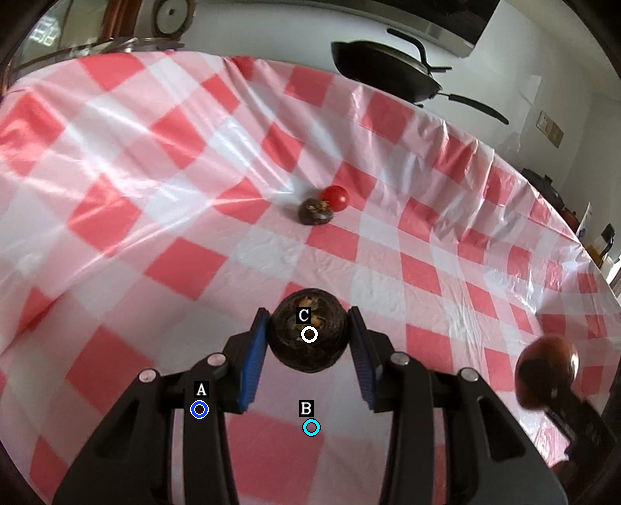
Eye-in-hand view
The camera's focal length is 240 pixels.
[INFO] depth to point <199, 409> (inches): 2.1
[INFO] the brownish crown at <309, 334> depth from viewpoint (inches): 3.9
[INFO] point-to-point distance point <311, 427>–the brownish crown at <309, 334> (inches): 2.8
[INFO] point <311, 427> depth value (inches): 4.6
